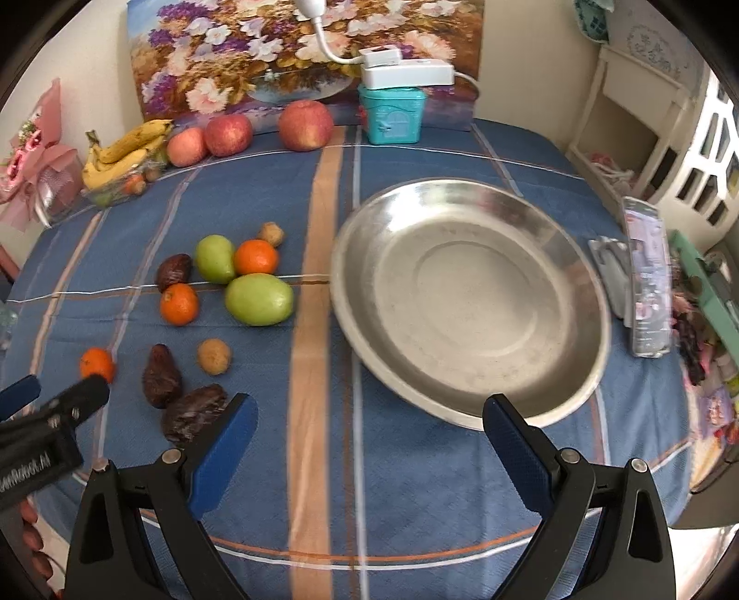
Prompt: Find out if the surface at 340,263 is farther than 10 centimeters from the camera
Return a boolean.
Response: true

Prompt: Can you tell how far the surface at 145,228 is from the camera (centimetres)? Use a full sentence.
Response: In camera coordinates, the surface at 145,228 has a depth of 27.1 centimeters.

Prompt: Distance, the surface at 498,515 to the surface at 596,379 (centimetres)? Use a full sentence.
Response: distance from the surface at 498,515 to the surface at 596,379 is roughly 11.5 centimeters

